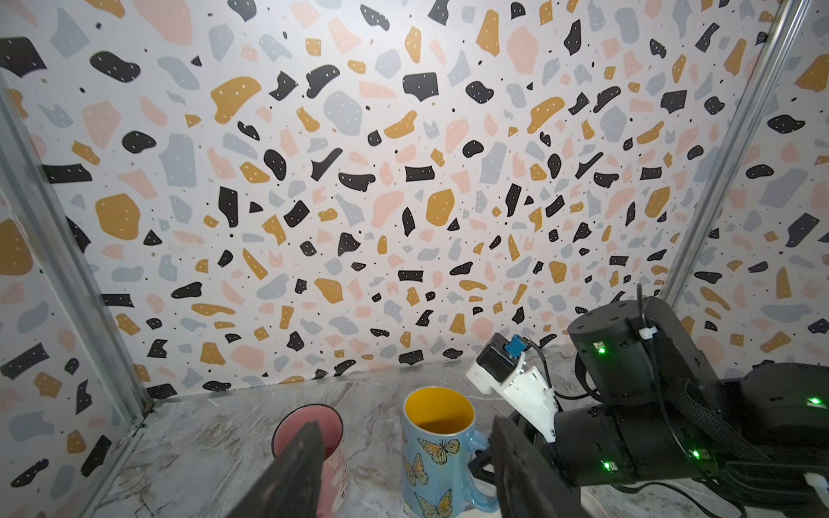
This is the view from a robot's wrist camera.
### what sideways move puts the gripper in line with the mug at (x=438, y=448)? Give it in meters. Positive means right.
0.033

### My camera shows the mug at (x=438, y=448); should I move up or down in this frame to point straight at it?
down

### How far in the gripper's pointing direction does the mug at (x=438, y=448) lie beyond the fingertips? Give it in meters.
0.136

